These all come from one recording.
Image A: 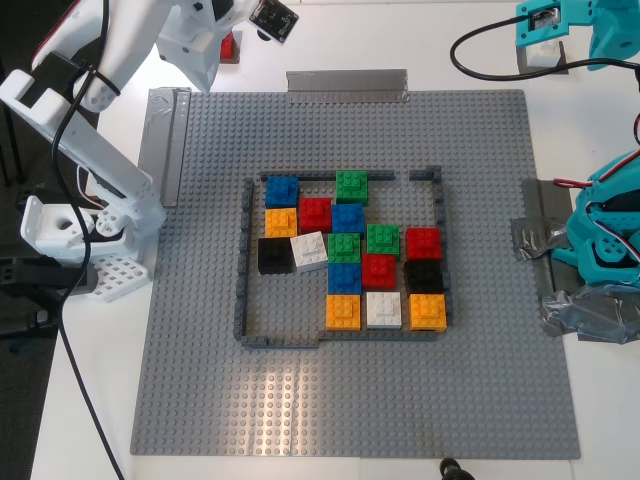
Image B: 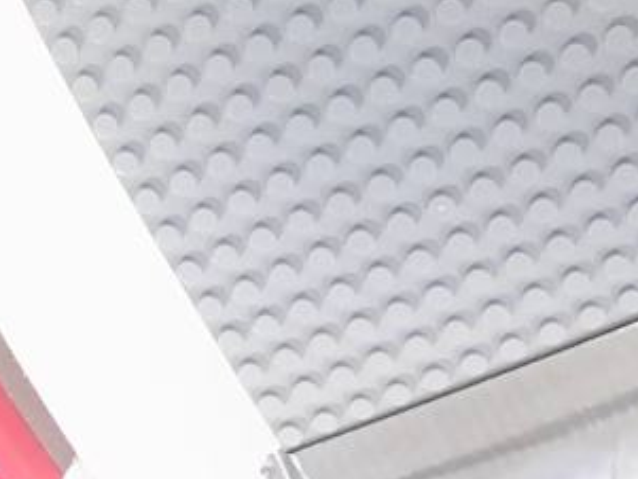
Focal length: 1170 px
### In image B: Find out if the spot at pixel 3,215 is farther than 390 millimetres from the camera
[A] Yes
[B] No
B

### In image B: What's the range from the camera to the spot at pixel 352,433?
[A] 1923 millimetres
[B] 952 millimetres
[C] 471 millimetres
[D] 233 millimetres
D

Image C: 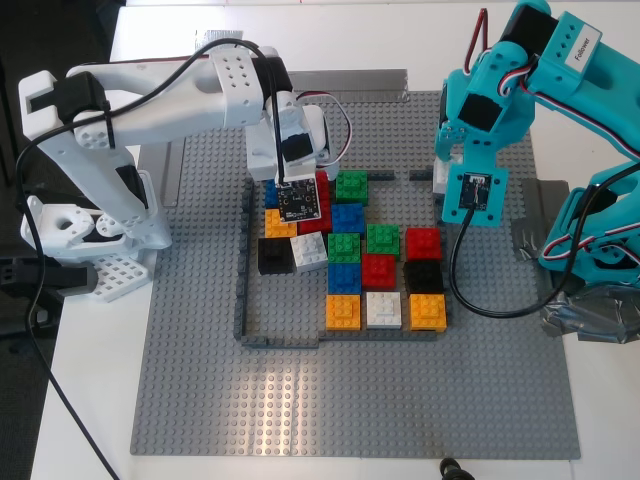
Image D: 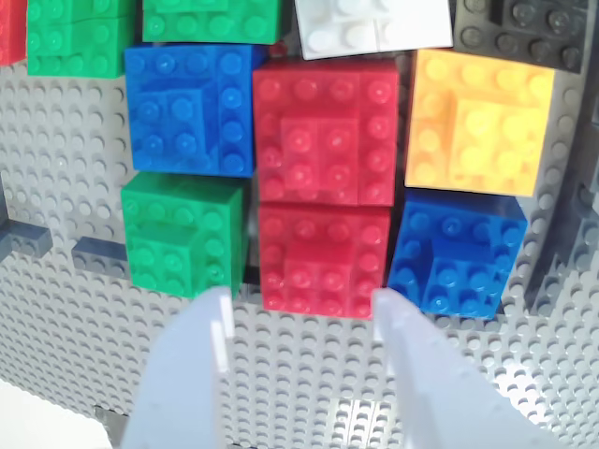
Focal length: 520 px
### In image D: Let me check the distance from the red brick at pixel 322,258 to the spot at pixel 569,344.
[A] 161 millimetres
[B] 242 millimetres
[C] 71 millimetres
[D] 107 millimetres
D

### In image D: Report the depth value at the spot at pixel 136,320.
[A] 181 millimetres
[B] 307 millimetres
A

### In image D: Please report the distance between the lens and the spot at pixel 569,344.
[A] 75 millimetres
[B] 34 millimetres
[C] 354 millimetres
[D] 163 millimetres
D

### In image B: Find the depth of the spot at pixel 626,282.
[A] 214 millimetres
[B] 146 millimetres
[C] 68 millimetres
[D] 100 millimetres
A

